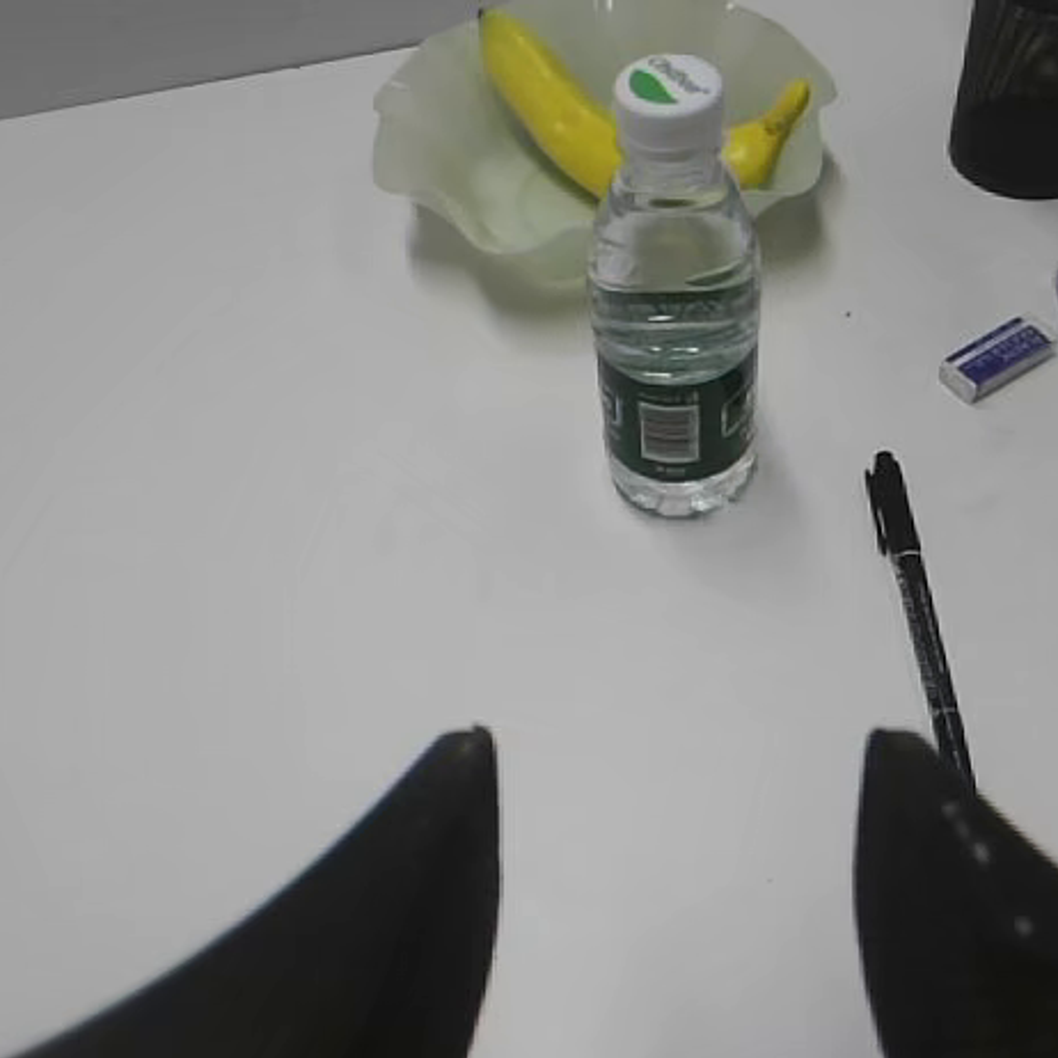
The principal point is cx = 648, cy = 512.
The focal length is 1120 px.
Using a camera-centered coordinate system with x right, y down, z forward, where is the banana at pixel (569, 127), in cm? (-3.9, -18.3, 54.5)
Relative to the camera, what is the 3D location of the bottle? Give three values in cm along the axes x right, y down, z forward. (0.8, -7.7, 34.2)
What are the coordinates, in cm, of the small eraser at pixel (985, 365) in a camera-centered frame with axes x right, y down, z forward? (13.9, -5.8, 46.6)
